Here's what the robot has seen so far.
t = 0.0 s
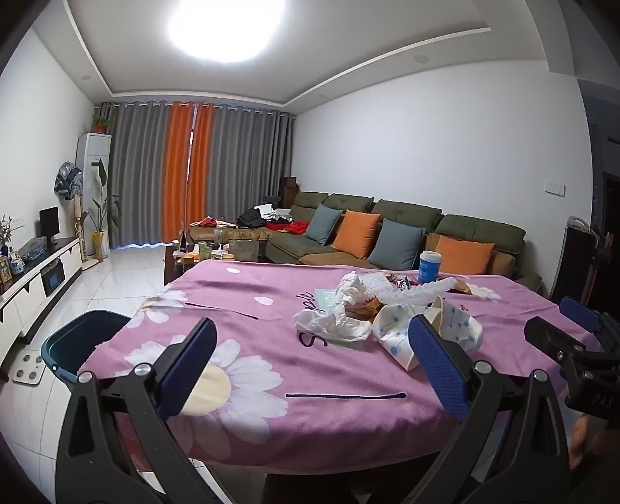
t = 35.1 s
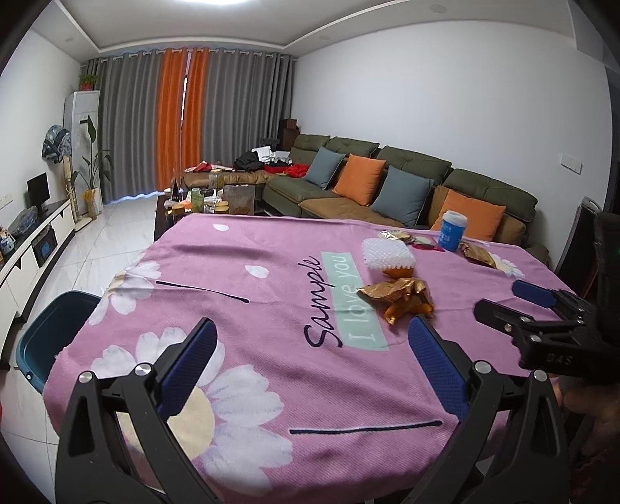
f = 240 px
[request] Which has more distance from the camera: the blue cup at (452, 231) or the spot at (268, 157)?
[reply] The spot at (268, 157)
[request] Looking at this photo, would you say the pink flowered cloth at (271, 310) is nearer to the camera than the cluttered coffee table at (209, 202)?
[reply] Yep
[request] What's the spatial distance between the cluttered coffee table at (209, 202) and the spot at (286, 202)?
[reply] About 1.04 m
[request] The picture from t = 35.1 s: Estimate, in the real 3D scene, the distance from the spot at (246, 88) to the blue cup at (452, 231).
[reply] About 3.85 m
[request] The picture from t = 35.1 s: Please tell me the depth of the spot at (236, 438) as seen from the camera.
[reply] About 0.12 m
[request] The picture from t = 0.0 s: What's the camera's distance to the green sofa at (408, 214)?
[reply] About 1.90 m
